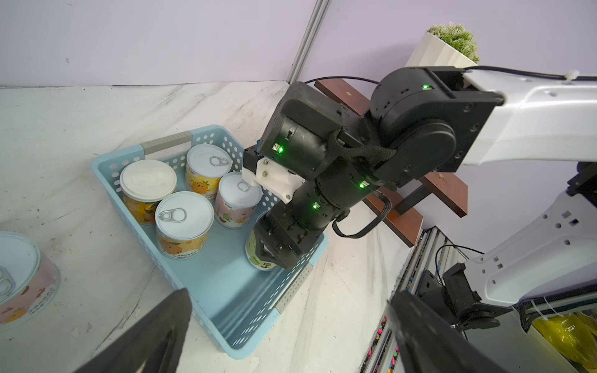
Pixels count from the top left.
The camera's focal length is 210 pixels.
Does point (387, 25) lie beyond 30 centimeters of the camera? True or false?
True.
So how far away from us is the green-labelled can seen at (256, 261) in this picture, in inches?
13.5 inches.
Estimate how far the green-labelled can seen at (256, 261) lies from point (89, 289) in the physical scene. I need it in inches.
8.2 inches.
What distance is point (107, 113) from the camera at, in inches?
16.3 inches.
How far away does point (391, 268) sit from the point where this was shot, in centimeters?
49.6 centimeters.
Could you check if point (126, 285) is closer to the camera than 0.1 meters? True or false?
False.
